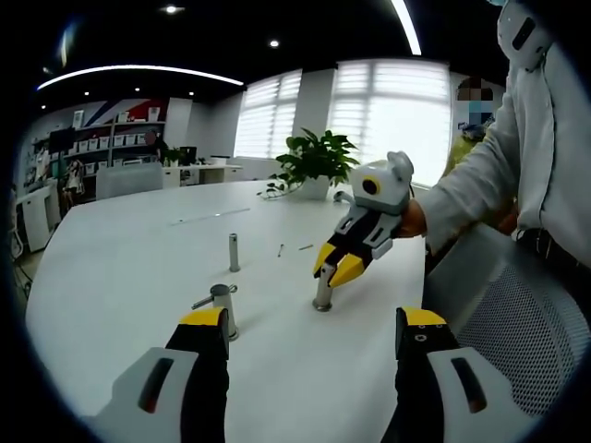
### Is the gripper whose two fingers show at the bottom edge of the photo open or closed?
It is open, with its two fingers spread apart.

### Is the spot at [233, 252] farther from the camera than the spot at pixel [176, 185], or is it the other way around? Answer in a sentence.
The spot at pixel [176, 185] lies farther out.

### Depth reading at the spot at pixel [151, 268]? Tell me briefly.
243 millimetres from the camera.

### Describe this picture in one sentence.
In an office, a person holds a grey gripper with yellow tips around a metal pin on a white table, while another gripper's open fingers show at the bottom of the view.

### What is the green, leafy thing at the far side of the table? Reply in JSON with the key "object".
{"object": "potted plant"}

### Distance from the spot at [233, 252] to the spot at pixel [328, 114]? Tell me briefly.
Around 2827 millimetres, point to point.

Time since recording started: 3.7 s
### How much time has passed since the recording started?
3.7 seconds

